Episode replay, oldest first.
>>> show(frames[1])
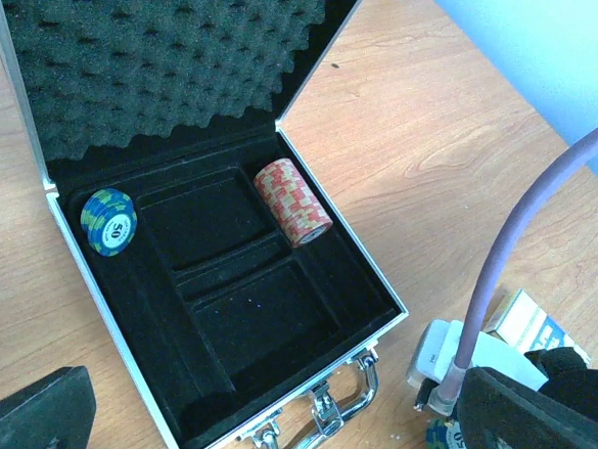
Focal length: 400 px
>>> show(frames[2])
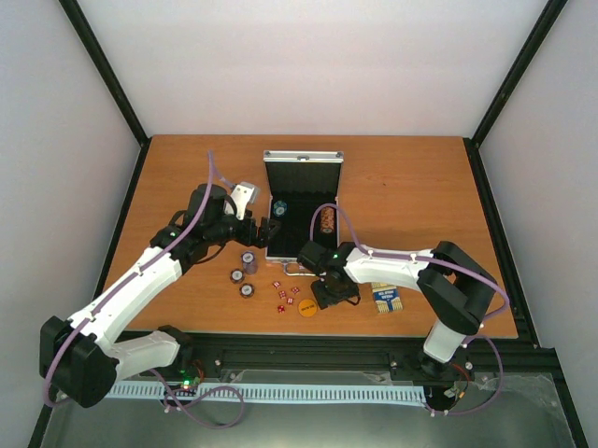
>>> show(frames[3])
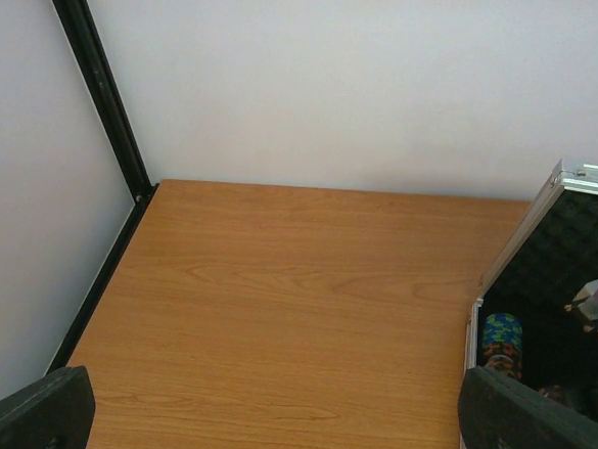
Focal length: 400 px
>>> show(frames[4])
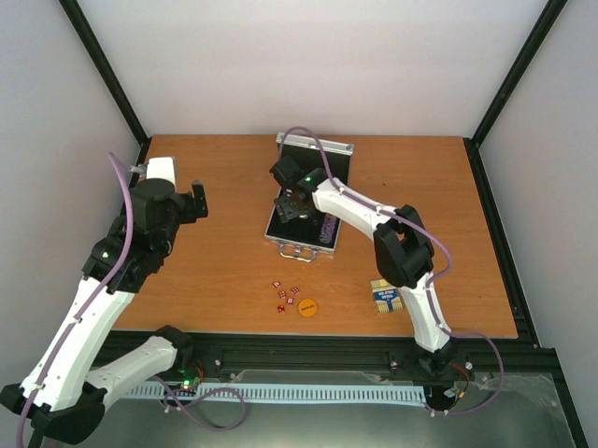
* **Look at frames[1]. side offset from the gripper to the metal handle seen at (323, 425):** Right: 1.4 inches
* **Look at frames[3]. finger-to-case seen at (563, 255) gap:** 15.5 inches
